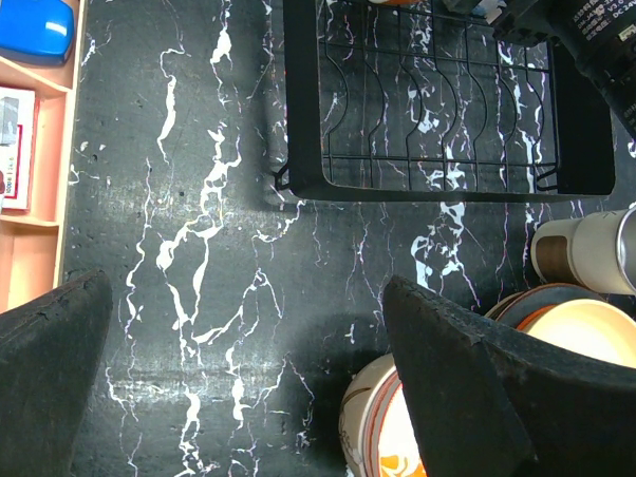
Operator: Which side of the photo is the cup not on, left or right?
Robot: left
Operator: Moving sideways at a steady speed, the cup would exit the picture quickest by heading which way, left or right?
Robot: right
